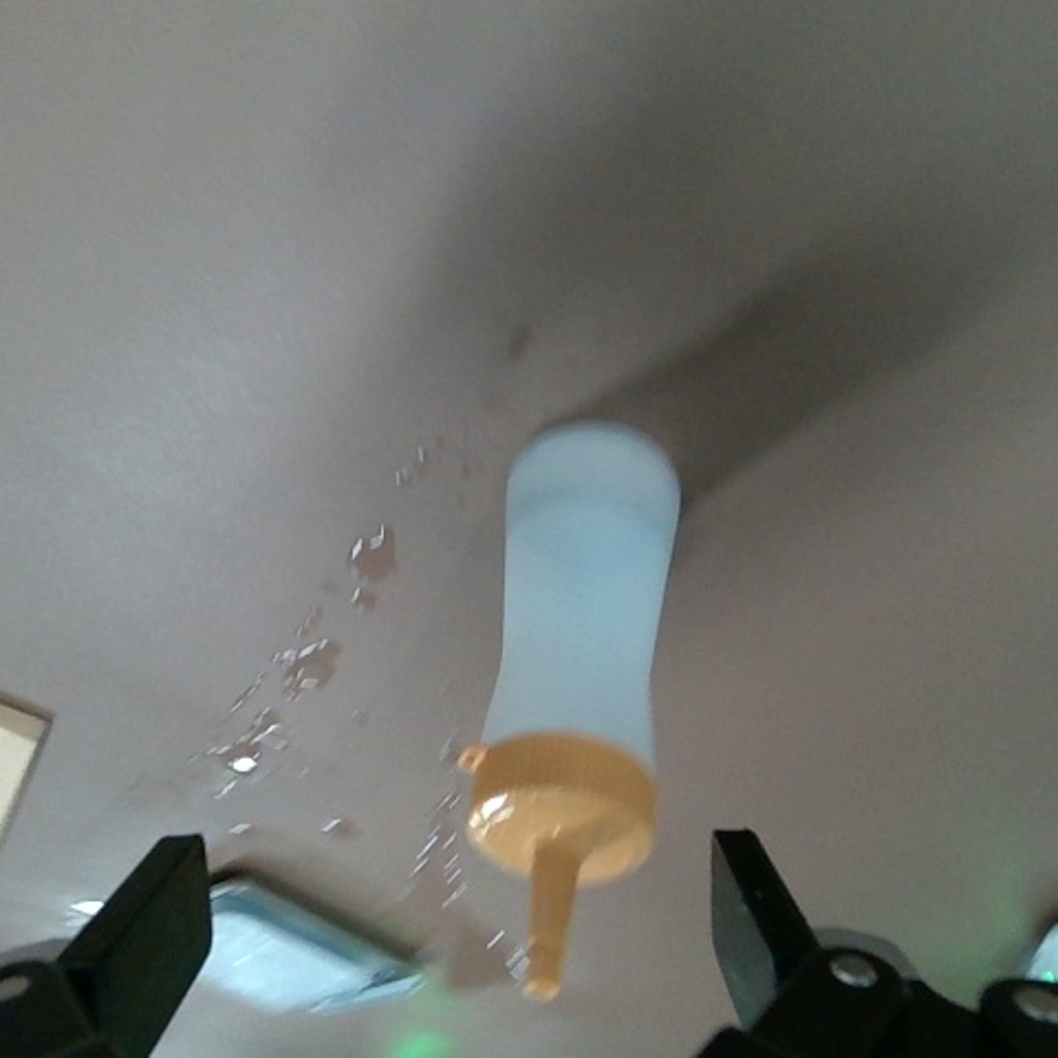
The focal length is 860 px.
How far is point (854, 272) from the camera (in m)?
0.281
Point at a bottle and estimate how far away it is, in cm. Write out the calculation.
Location: (583, 640)
Opposite edges: (490, 704), (650, 716)
Size in pixels = √((650 - 490)² + (716 - 704)²) = 160 px
Physical size ≈ 4.9 cm
Depth = focal length · physical size / size in pixels = 860 · 4.9 / 160 = 26.3 cm
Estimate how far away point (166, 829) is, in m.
0.623
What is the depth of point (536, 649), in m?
0.267
